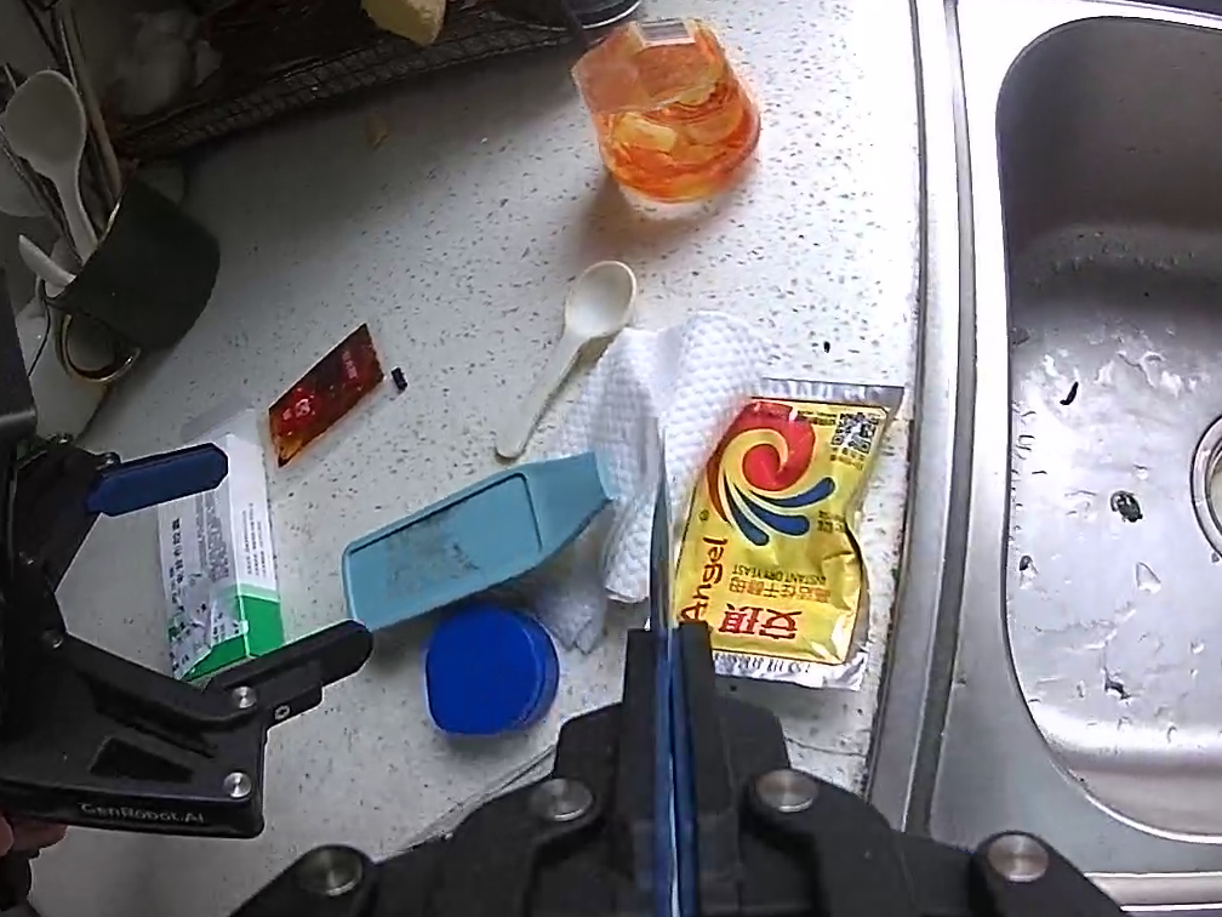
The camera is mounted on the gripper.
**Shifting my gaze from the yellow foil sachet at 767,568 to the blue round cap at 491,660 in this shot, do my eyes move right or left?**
left

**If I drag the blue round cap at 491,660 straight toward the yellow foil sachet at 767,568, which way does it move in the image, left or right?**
right

